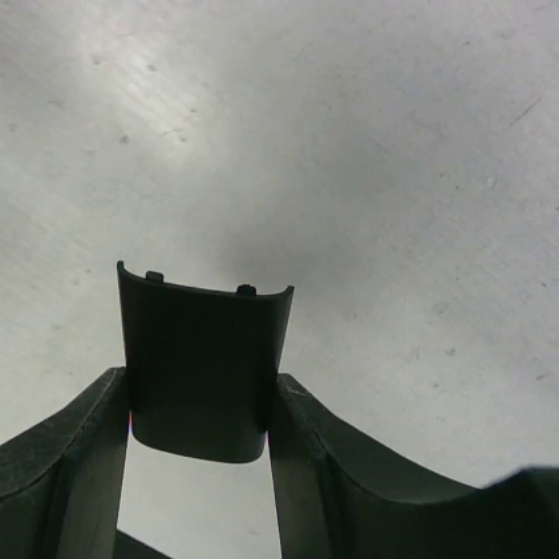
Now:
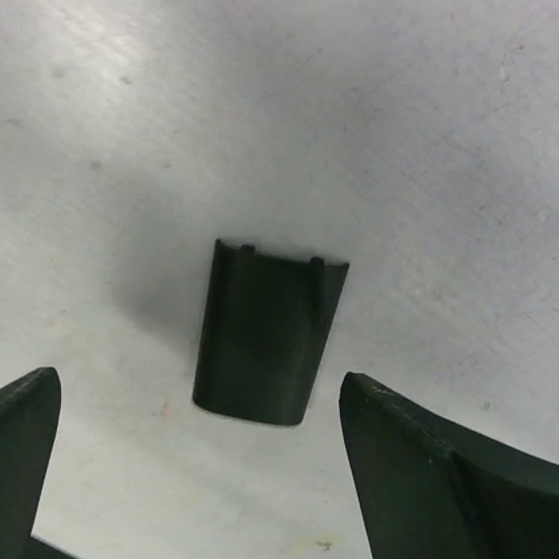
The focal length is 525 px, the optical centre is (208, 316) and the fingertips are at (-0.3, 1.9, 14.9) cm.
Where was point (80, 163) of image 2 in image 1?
[109, 138]
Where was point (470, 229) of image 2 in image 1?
[433, 192]
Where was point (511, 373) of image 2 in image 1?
[472, 321]
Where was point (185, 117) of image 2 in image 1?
[198, 99]
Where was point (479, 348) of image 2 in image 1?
[445, 298]
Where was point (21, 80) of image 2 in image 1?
[65, 66]
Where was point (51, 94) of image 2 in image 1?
[89, 79]
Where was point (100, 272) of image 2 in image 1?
[123, 234]
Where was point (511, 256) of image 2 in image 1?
[468, 216]
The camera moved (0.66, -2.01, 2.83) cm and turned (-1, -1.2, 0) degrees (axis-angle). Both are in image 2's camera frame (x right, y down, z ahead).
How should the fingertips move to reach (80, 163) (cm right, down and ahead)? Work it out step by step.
In image 1: (109, 138)
Lens distortion: small
With the camera's turn undone = (109, 138) rotated by (1, 1.2, 0) degrees = (120, 128)
Disparity in x = 120 − 80 = 40 px
Pixels from centre = 120 − 208 = -88 px
Depth = (focal length × move right − pixels from centre × move ahead) ÷ disparity = (525 × 0.66 − (-88) × 2.83) ÷ 40 = (346.5 − (-249.04)) ÷ 40 = 595.54 ÷ 40 = 14.9 cm
Right of the camera = (x − centre x) × depth ÷ focal length = (80 − 208) × 14.9 ÷ 525 = -3.6 cm
Down from the camera = (y − centre y) × depth ÷ focal length = (163 − 316) × 14.9 ÷ 525 = -4.3 cm
From the fingertips = (right, down, depth) − fingertips = (-3.6, -4.3, 14.9) − (-0.3, 1.9, 14.9) = (-3.3, -6.2, 0.0) cm
Would closing now pinch that exact spot? no
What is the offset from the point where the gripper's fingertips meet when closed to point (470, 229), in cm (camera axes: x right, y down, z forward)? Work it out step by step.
In image 1: (433, 192)
Lens distortion: small
With the camera's turn undone = (433, 192) rotated by (1, 1.2, 0) degrees = (447, 181)
Disparity in y = 181 − 229 = -48 px
Pixels from centre = 181 − 316 = -135 px
Depth = (focal length × move down − pixels from centre × move ahead) ÷ disparity = (525 × (-2.01) − (-135) × 2.83) ÷ (-48) = (-1055.25 − (-382.05)) ÷ (-48) = -673.2 ÷ (-48) = 14.0 cm
Right of the camera = (x − centre x) × depth ÷ focal length = (470 − 208) × 14.0 ÷ 525 = 7.0 cm
Down from the camera = (y − centre y) × depth ÷ focal length = (229 − 316) × 14.0 ÷ 525 = -2.3 cm
From the fingertips = (right, down, depth) − fingertips = (7.0, -2.3, 14.0) − (-0.3, 1.9, 14.9) = (7.3, -4.2, -0.9) cm
Would closing now pinch that exact spot? no
